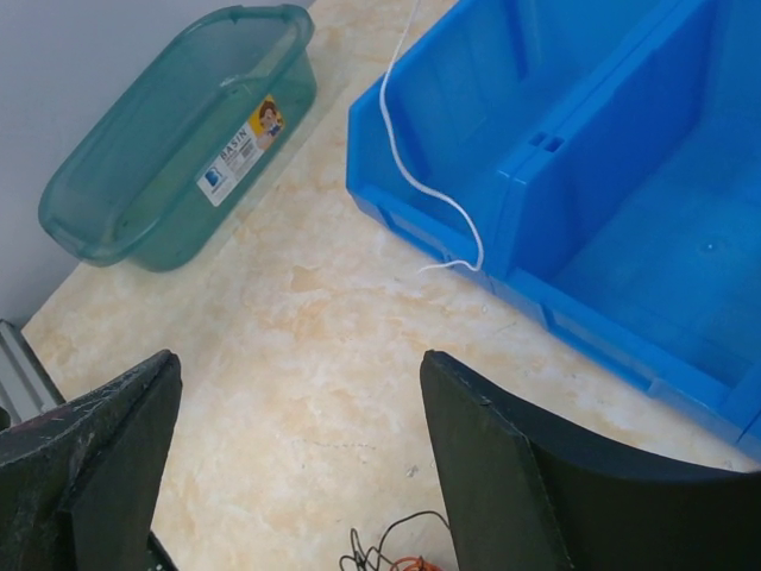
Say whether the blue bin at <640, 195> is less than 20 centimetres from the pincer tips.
No
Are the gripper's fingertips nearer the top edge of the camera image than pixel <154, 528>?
Yes
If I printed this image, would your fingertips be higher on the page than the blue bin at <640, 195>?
No
